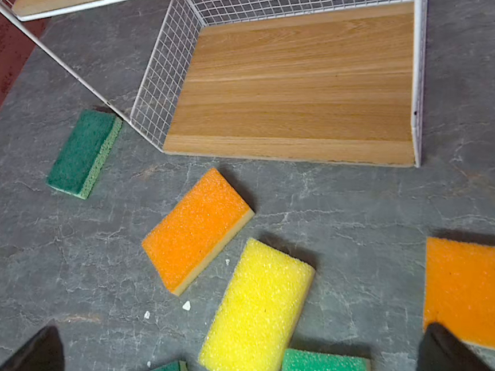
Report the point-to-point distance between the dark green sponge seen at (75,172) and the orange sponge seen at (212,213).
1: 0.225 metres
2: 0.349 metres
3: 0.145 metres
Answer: 1: 0.225 metres
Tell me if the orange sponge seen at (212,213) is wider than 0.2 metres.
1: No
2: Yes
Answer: 1: No
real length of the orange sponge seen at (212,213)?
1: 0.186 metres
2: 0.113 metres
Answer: 2: 0.113 metres
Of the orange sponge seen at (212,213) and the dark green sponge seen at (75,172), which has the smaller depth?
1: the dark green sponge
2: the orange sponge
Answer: 2: the orange sponge
